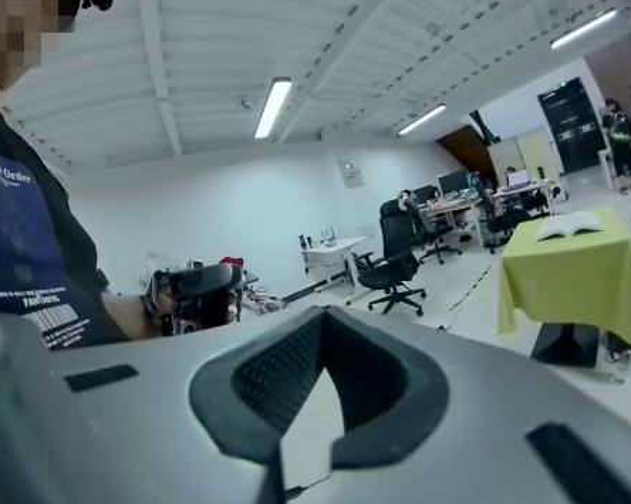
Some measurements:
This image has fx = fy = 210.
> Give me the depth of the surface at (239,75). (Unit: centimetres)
About 178.9 centimetres.
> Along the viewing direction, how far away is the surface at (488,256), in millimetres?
About 2480 millimetres.
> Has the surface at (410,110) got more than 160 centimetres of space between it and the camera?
Yes.
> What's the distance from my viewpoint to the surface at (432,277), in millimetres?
About 2666 millimetres.
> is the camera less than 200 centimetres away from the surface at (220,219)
No.
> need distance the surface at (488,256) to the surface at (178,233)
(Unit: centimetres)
About 440.3 centimetres.
